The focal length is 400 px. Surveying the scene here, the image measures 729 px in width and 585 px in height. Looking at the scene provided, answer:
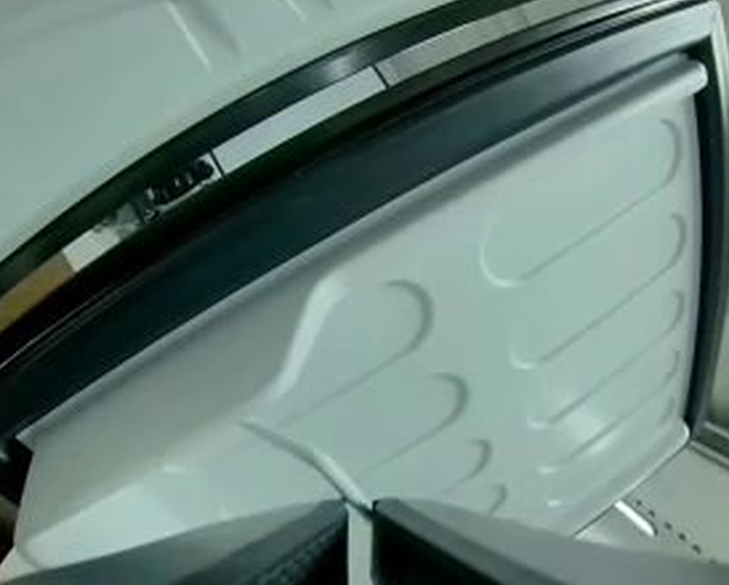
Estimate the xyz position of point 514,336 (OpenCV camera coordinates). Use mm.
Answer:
(80, 23, 206)

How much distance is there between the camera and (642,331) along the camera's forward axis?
0.245 m

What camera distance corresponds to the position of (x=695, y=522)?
2743 millimetres

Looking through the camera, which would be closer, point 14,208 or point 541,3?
point 14,208

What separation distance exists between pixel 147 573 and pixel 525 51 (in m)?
0.195

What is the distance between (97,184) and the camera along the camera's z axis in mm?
133

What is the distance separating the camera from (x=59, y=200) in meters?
0.129

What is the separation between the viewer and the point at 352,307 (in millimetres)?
168

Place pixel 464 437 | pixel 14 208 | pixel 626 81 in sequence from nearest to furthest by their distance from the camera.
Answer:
pixel 14 208
pixel 626 81
pixel 464 437

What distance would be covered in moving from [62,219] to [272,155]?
0.089 metres

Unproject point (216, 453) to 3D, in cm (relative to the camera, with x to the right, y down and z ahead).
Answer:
(-7.0, 7.7, 17.6)

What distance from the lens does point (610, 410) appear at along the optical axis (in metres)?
0.269

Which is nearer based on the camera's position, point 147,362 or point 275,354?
point 275,354

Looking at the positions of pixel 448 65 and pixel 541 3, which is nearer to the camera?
pixel 448 65

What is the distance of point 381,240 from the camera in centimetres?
14.1

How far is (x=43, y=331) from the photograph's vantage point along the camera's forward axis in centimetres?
12.6

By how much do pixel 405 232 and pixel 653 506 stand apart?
195.00 inches

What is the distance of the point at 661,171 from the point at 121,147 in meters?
0.268

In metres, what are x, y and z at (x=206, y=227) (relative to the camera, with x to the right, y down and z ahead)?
(-0.054, -0.022, 0.129)

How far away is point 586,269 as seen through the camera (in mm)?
205

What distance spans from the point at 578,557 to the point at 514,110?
0.473 feet

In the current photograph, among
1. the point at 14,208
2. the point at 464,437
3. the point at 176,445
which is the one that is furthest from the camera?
the point at 464,437

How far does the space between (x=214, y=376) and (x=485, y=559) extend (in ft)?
0.296
